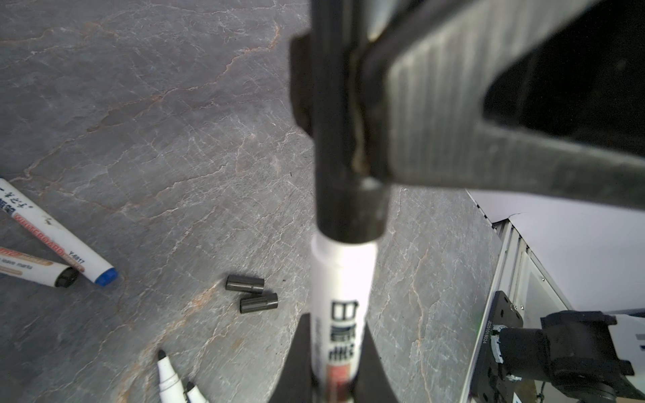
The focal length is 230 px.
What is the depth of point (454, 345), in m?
0.330
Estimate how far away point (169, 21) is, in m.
0.299
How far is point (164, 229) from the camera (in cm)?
21.1
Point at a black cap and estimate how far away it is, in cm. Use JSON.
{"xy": [238, 283], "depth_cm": 21.3}
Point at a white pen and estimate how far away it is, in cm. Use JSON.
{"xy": [171, 389], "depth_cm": 16.6}
